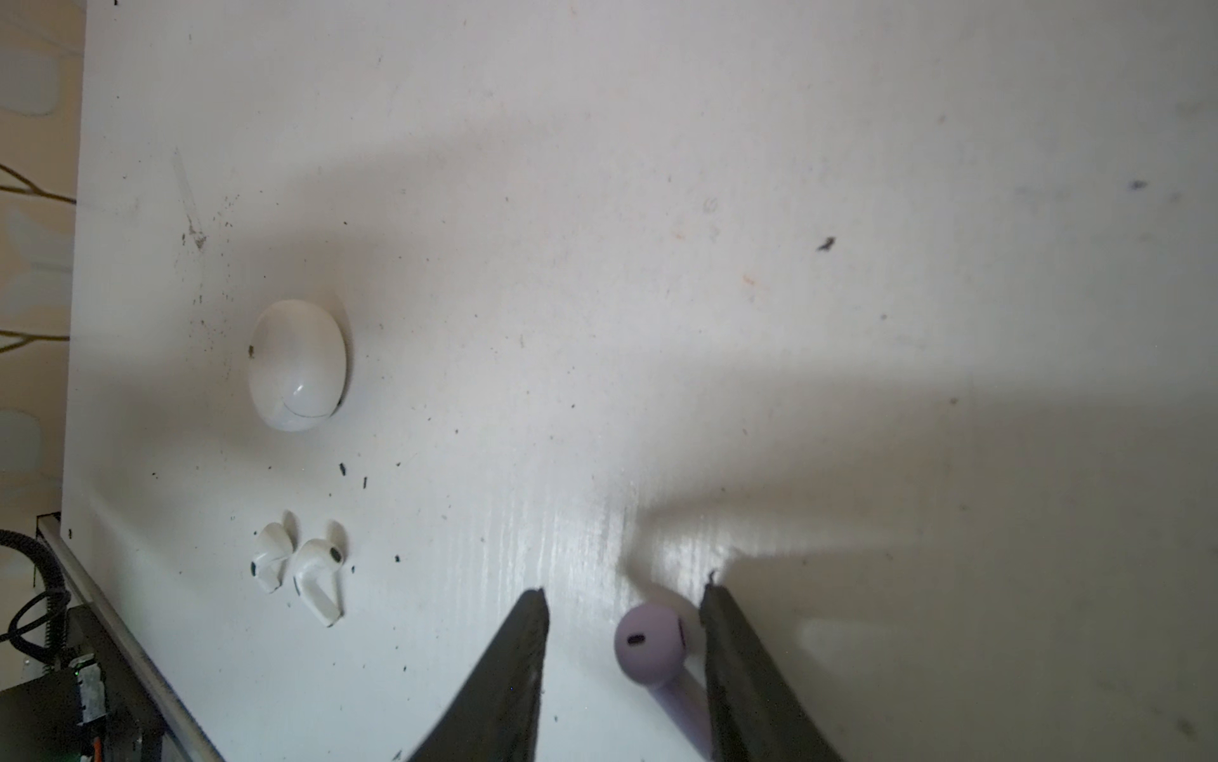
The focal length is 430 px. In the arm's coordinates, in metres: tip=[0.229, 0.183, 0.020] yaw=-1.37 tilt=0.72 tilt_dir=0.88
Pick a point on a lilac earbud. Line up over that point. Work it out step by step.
Lilac earbud: at (649, 643)
Spot straight below the gripper: (648, 587)
Error right in the image ≈ 0.004 m
Error up in the image ≈ -0.008 m
Image right, in the arm's axes = (cos(yaw), sin(yaw)) = (cos(-1.37), sin(-1.37)) = (0.199, -0.980)
Image up, in the arm's axes = (-sin(yaw), cos(yaw)) = (0.980, 0.199)
Move = error right × image right + error up × image up = 0.004 × (0.199, -0.980) + (-0.008) × (0.980, 0.199) = (-0.007, -0.006) m
Target = tip + move = (0.229, 0.183) + (-0.007, -0.006) = (0.222, 0.177) m
Distance to move = √((-0.007)² + (-0.006)²) = 0.009 m
Lined up before moving (within 0.02 m)? 0.009 < 0.02, so yes
